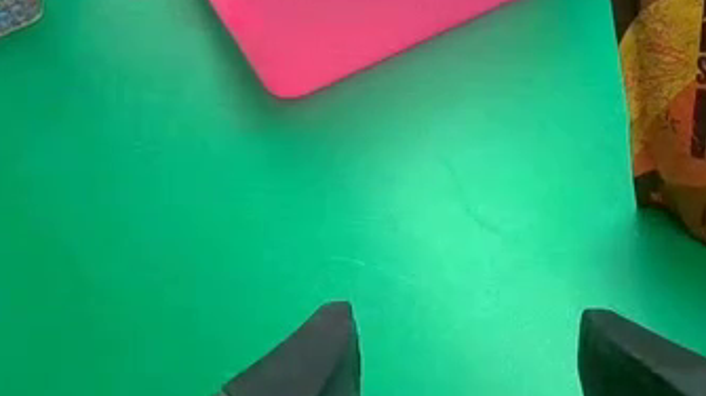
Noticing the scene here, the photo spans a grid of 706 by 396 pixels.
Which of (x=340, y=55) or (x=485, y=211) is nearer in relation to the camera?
(x=485, y=211)

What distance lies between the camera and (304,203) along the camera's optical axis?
28.8 centimetres

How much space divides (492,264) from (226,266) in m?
0.11

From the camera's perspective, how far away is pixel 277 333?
0.790 feet

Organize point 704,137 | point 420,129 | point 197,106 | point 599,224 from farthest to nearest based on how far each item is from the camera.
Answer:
point 197,106 → point 420,129 → point 599,224 → point 704,137

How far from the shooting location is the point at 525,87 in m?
0.30

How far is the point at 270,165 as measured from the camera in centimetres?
31.7

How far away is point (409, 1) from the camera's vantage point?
0.33 m

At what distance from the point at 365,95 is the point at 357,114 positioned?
1.5 centimetres

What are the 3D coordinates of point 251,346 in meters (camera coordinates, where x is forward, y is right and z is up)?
(0.240, -0.035, -0.052)

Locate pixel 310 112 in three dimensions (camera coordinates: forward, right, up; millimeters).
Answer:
(339, -20, 41)

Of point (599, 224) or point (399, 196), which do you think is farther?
point (399, 196)

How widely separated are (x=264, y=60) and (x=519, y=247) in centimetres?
16.0

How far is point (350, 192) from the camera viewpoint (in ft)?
0.93

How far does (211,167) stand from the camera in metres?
0.33

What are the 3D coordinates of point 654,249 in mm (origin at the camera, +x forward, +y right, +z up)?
(213, 97, -17)

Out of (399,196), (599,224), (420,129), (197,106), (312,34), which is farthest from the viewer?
(197,106)

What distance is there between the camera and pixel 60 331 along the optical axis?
0.913 feet

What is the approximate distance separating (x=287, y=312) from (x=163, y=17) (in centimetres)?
31.1

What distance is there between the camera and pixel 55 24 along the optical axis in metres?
0.55

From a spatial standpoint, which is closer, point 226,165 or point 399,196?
point 399,196

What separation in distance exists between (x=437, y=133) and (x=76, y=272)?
0.17 m

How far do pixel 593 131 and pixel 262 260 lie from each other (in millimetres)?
139
